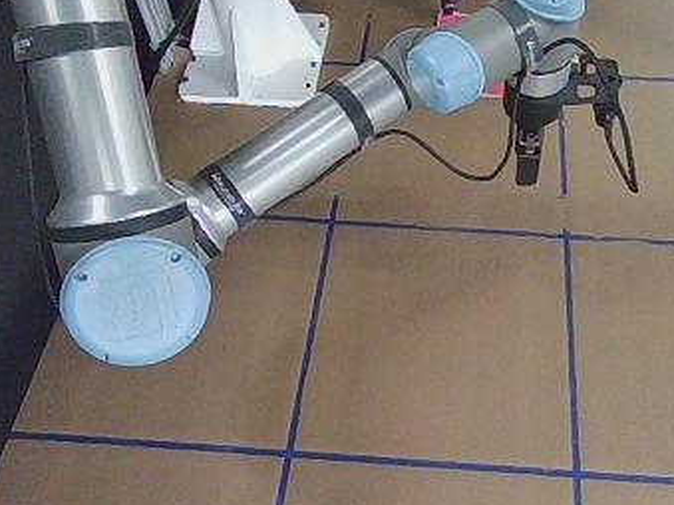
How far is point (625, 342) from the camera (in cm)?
112.3
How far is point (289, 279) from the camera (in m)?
1.186
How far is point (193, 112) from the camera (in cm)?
139.9
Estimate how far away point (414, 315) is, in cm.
114.8
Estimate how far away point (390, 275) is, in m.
1.192
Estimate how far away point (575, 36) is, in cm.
73.7
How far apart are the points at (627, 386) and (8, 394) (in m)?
0.971
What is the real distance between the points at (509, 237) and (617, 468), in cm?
40.9
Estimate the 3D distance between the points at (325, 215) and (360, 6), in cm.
57.1
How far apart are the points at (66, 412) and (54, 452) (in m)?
0.058
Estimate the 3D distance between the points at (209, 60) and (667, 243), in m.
0.938
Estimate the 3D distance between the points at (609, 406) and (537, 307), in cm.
19.0
